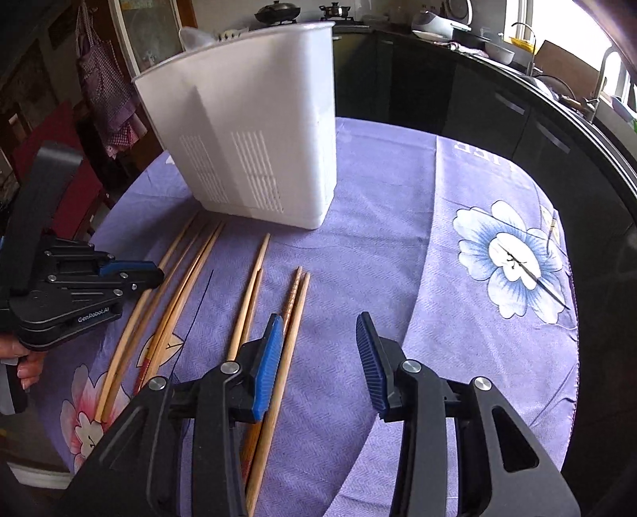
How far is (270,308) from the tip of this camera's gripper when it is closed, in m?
0.057

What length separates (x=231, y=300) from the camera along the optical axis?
0.179 metres

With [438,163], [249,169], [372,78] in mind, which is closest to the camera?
[249,169]

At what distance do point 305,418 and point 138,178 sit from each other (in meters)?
0.406

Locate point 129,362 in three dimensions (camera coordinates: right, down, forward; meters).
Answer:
(-0.161, 0.087, 0.153)

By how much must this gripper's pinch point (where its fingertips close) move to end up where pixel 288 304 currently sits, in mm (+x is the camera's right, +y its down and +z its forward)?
(-21, -7, 42)

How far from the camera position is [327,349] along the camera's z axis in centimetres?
15.5

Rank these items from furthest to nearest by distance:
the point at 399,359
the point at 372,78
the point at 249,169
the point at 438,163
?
1. the point at 372,78
2. the point at 438,163
3. the point at 249,169
4. the point at 399,359

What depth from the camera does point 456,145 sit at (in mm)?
274

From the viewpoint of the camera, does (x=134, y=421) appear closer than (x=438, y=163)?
Yes

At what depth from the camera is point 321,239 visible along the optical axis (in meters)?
0.203

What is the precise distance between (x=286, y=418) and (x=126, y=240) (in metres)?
0.263

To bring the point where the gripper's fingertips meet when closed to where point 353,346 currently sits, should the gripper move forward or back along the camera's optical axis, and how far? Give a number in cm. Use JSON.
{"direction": "forward", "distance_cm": 2.5}

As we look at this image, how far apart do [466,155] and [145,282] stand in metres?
0.389

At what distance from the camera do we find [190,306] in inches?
7.06

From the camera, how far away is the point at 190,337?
165 mm

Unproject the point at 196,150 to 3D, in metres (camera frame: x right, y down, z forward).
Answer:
(-0.092, -0.086, 0.158)

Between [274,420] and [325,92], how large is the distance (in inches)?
8.05

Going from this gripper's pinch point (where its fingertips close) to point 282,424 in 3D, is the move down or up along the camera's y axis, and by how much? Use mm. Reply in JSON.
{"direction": "down", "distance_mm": 66}

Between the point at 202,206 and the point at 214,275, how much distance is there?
0.094 m

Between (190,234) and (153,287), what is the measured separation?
0.218 feet

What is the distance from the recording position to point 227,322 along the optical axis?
170 millimetres

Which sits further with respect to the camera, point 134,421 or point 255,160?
point 255,160

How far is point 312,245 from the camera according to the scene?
20.1cm

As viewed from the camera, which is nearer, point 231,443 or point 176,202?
point 231,443

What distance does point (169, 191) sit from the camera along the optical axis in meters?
0.267

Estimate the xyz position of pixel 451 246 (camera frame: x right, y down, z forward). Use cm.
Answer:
(11.6, -1.4, 18.9)
